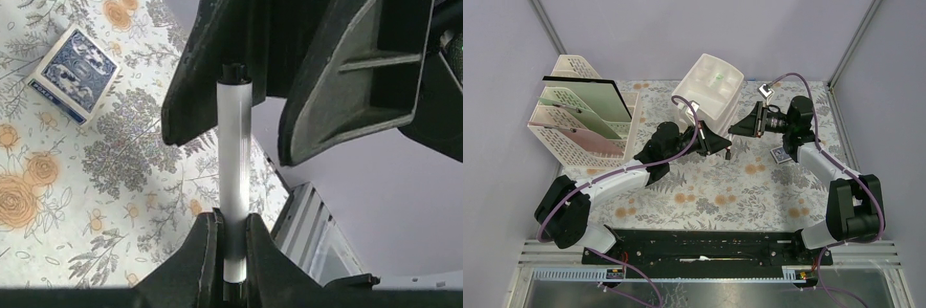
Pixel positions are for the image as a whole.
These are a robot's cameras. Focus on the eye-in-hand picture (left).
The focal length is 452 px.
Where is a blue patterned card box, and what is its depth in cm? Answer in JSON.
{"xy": [77, 72], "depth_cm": 42.9}
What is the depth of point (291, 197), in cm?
73.3
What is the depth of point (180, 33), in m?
0.636
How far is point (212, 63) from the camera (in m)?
0.146
